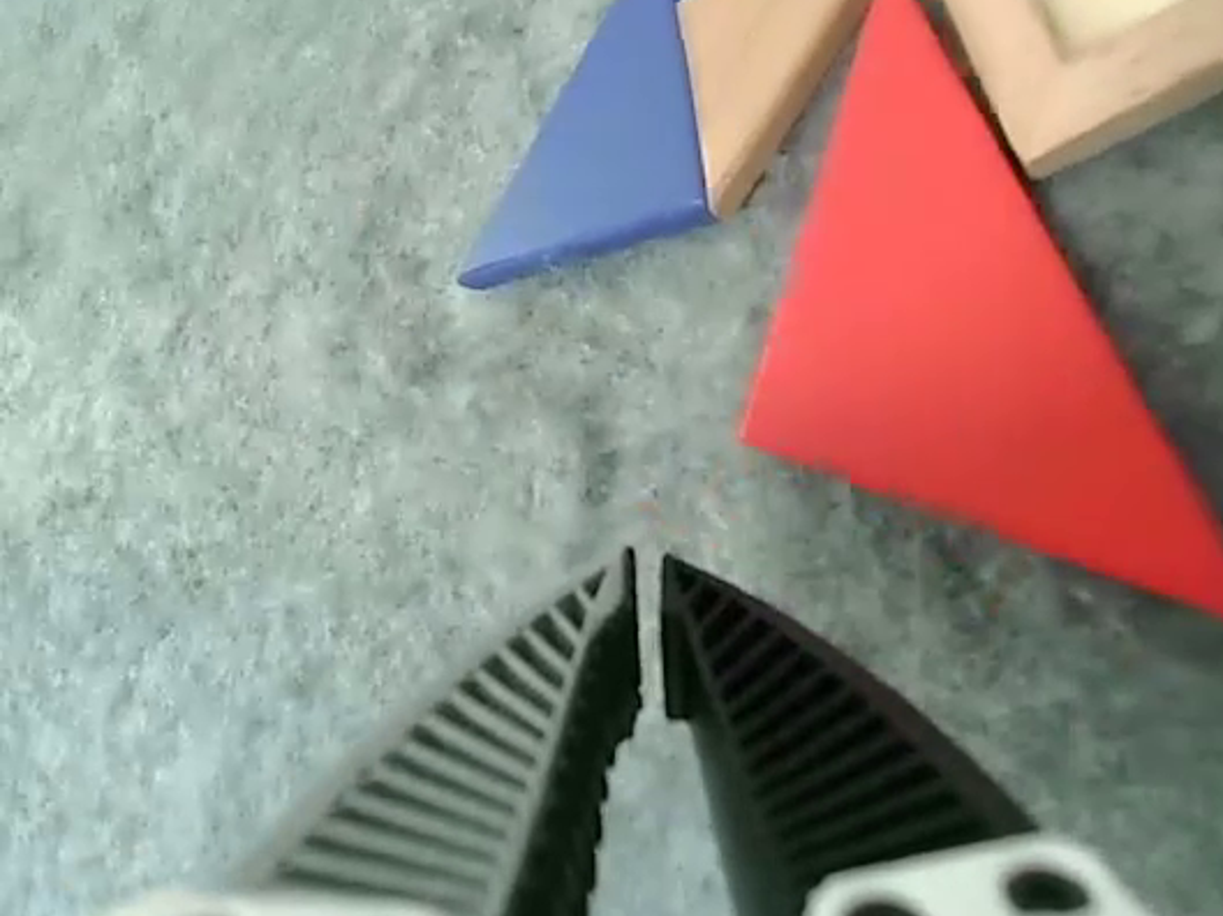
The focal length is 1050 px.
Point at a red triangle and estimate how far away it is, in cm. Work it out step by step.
Pixel: (942, 368)
Endpoints: (792, 459), (1078, 293)
Size in pixels = sqrt((1078 - 792)^2 + (459 - 293)^2) = 331 px
Real size ≈ 3.7 cm
Depth = focal length * real size / size in pixels = 1050 * 3.7 / 331 = 11.7 cm
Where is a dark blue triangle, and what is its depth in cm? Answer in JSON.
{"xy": [609, 179], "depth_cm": 13.9}
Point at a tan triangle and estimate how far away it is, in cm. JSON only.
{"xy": [768, 28], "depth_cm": 13.2}
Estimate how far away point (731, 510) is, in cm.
13.6
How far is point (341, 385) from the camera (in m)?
0.160
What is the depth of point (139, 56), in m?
0.188
